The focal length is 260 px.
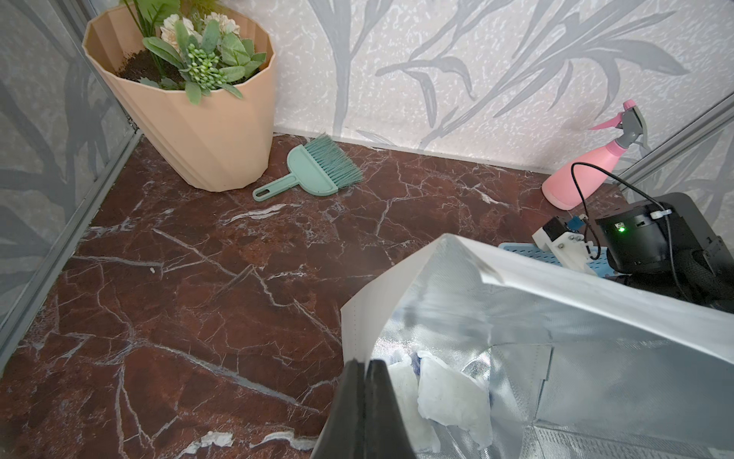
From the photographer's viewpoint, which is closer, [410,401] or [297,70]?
[410,401]

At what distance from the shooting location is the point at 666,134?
2.062 feet

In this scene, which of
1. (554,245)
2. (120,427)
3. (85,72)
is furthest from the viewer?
(85,72)

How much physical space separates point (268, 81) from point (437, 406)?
16.35 inches

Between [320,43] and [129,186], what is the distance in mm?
373

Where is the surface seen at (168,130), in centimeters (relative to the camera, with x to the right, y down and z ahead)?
(-23.1, -10.7, 30.0)

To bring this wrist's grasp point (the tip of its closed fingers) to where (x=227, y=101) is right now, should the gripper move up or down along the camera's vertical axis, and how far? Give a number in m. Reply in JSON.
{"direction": "up", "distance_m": 0.185}

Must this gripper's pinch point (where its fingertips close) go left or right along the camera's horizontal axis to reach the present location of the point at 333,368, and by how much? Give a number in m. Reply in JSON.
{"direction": "left", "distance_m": 0.042}

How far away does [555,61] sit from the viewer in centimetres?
48.3

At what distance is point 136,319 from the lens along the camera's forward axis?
12.33 inches

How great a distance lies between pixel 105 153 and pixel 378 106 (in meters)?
0.51

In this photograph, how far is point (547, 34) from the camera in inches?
17.53

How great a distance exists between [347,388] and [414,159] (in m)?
0.54

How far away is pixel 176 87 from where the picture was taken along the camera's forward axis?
0.967 feet

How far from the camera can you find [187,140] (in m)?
0.31

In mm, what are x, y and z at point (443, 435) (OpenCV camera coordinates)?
(82, 204, 270)

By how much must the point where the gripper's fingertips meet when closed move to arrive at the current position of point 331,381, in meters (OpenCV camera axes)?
(-0.043, 0.132, 0.229)

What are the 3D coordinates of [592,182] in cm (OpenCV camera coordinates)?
(47.4, -8.9, 53.6)

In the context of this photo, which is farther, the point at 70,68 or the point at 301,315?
the point at 70,68

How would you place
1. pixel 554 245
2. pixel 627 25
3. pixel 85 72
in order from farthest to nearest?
pixel 627 25 → pixel 85 72 → pixel 554 245

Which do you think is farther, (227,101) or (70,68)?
(70,68)

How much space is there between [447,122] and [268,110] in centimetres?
38.6

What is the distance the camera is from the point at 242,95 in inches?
11.75

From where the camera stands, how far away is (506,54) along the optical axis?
1.538 ft

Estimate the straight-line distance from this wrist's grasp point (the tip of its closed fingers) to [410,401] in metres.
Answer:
0.22

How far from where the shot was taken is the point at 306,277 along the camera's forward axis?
385 mm

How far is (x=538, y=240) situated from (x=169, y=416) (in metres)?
0.52
